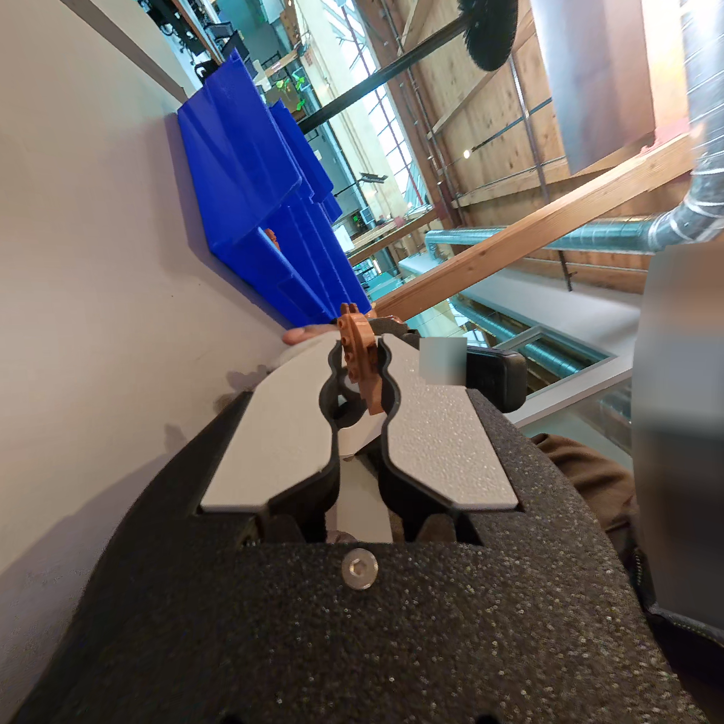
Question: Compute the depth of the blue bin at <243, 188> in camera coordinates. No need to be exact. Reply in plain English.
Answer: 28 cm, roughly.

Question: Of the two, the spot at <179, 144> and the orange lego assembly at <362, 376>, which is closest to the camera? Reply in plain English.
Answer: The orange lego assembly at <362, 376> is nearer.

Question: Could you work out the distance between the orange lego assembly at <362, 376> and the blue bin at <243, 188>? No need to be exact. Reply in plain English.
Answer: ~24 cm

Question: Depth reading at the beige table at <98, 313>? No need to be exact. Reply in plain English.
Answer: Its depth is about 13 cm.

